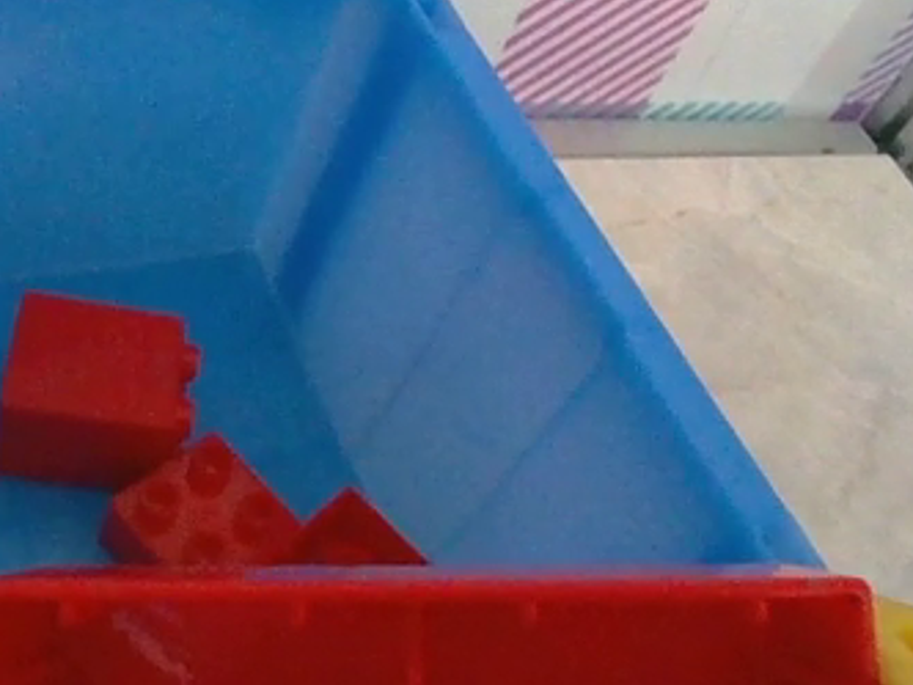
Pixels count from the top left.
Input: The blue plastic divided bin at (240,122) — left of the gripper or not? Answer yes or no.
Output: yes
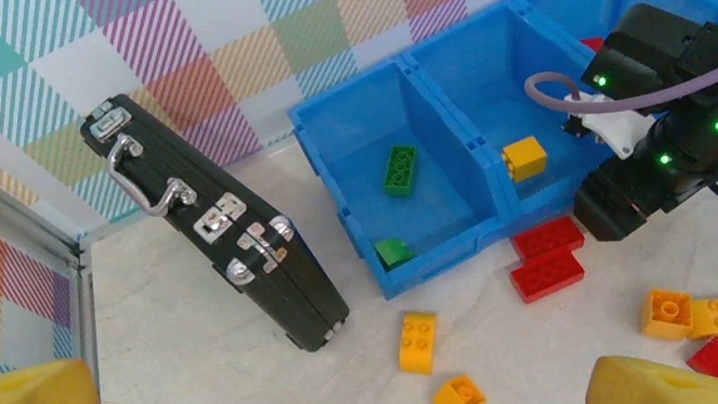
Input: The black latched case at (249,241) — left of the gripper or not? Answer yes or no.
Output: yes
